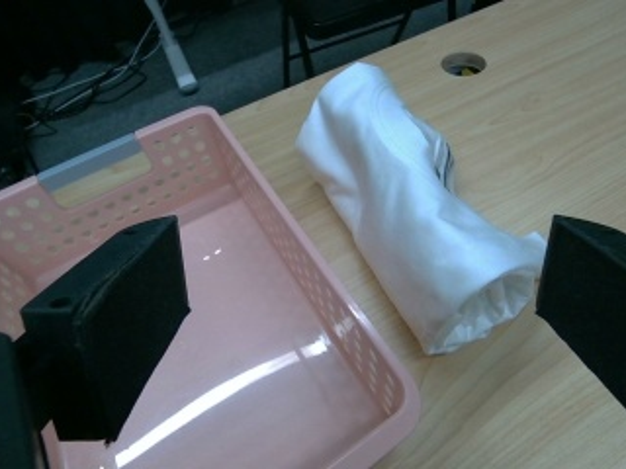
(1) How far does point column 474, row 313 lie from the point of view of this shot?
Solution: about 26.7 centimetres
(2) How far are point column 331, row 366 and point column 128, row 51 from each other?
Solution: about 210.8 centimetres
(3) What's the depth to point column 331, row 366?
Solution: about 28.7 centimetres
(4) distance from point column 450, row 57 to point column 192, row 26?
Solution: about 185.3 centimetres
(5) depth from camera for point column 192, row 26
Solution: about 201.3 centimetres
(6) Judging from the image, how far is point column 42, row 233 from point column 36, row 71?
Solution: about 198.1 centimetres
(7) Tell me which of point column 450, row 57 and point column 36, row 71 is more distant from the lens.
Solution: point column 36, row 71
(8) What distance separates point column 128, row 51 from the camera?
Solution: about 197.2 centimetres
